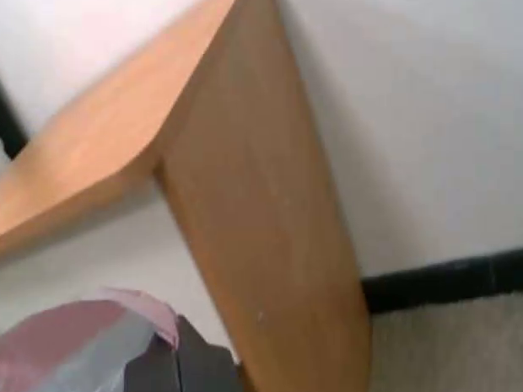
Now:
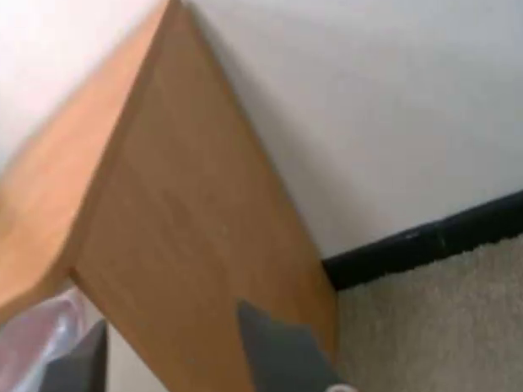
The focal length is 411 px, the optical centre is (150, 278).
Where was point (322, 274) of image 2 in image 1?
[360, 293]
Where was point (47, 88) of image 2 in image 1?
[107, 45]
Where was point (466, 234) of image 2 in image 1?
[519, 274]
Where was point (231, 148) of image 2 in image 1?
[297, 130]
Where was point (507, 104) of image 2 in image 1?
out of view
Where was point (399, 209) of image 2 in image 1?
[451, 235]
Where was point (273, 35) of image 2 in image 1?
[352, 27]
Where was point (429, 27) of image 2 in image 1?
[517, 42]
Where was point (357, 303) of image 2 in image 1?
[393, 328]
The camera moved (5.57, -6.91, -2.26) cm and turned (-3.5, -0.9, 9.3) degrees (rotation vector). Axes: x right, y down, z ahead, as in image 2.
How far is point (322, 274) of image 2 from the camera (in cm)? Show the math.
Match in image 1: (360, 293)
Lens distortion: small
Corrected for the turn = (360, 293) rotated by (3.5, 0.9, -9.3) degrees = (366, 233)
Shift in x = 366 − 322 = 44 px
Pixels from centre = 366 − 150 = 216 px
Depth = (focal length × move right − pixels from centre × move ahead) ÷ shift = (411 × 5.57 − 216 × (-2.26)) ÷ 44 = (2289.27 − (-488.16)) ÷ 44 = 2777.43 ÷ 44 = 63.1 cm
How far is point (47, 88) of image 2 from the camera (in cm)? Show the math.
Match in image 1: (107, 45)
Lens distortion: small, but non-square pixels can throw off triangulation
Depth by eye ≈ 61.2 cm
